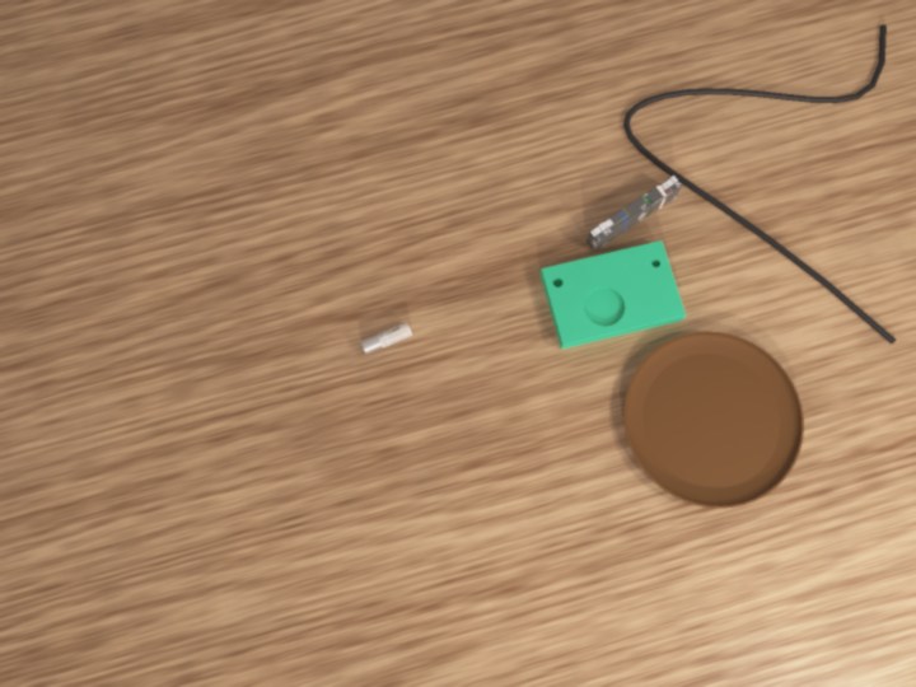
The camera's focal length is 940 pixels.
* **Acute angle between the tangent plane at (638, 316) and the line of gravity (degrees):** 90
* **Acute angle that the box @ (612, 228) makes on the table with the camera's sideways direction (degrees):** 34
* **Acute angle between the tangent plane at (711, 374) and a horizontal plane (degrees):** 0
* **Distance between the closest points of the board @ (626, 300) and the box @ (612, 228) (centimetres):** 1.0
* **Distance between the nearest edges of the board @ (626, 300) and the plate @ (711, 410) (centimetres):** 1.7
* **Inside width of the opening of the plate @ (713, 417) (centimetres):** 16.9
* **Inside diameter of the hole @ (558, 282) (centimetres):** 1.0
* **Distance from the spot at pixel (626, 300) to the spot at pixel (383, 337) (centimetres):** 24.4
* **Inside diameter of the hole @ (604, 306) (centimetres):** 4.1
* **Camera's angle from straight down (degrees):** 15
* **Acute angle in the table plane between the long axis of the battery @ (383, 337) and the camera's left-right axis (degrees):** 24
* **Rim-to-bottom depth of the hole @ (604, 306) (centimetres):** 0.5
